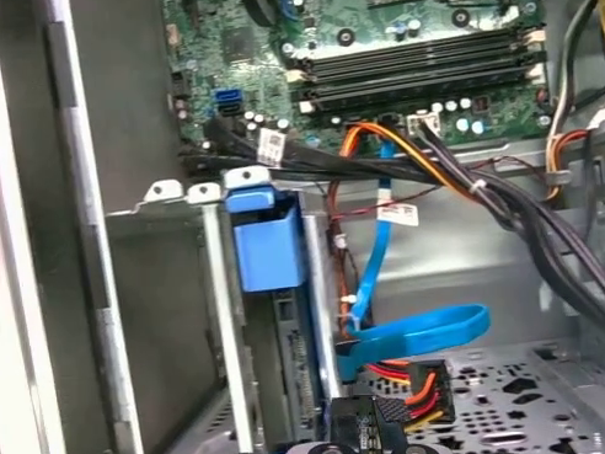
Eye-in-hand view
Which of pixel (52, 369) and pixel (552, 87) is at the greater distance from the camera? pixel (552, 87)
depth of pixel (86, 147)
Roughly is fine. 19 cm
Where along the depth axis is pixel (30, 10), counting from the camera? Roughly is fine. 18 cm
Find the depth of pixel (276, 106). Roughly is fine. 33 cm
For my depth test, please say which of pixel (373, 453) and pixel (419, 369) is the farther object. pixel (419, 369)
